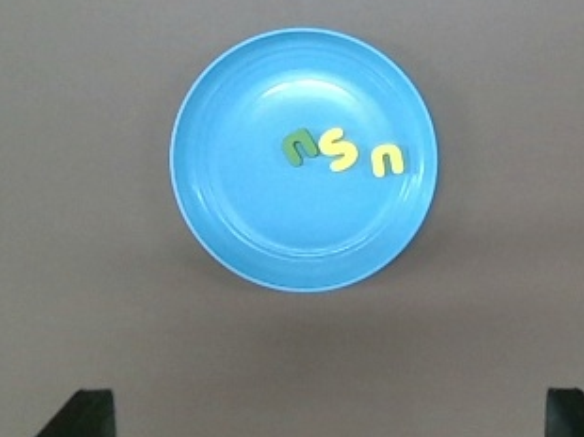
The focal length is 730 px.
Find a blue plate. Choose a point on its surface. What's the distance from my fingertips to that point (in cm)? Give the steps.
Where the fingertips would meet: at (333, 404), depth ≈ 16.4 cm
Blue plate: at (304, 157), depth ≈ 55.6 cm
Ahead = object depth − fingertip depth = 55.6 − 16.4 = 39.2 cm
Right of the fingertips ≈ -4.6 cm
Down from the fingertips ≈ -4.1 cm
Distance = √(ahead² + right² + down²) = √(39.2² + (-4.6)² + (-4.1)²) = 39.7 cm
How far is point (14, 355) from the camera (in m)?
0.57
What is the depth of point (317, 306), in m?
0.57
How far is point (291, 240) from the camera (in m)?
0.56
